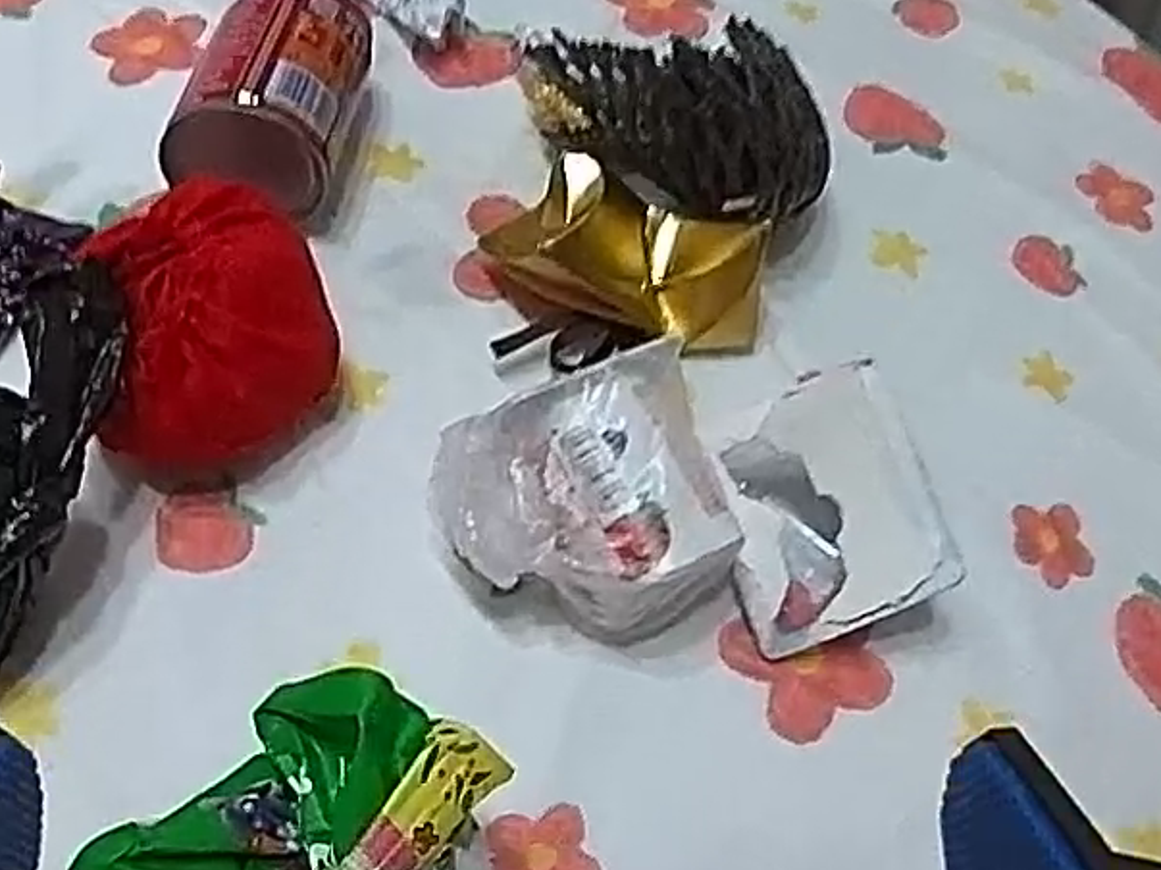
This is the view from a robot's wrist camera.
Question: From which side of the photo should a sideways-moving cover start so that the red ball stays visible longer than the gold wrapper @ (599,253), left or right?
Answer: Right.

Question: Counting pixel rows from the top of the image, which of the red ball or the green wrapper @ (343,740) has the higher row index?
Answer: The green wrapper.

Question: Which of the gold wrapper @ (599,253) or the red ball could be slid right, as the camera sees it, without getting any closer to the other?
Answer: The gold wrapper.

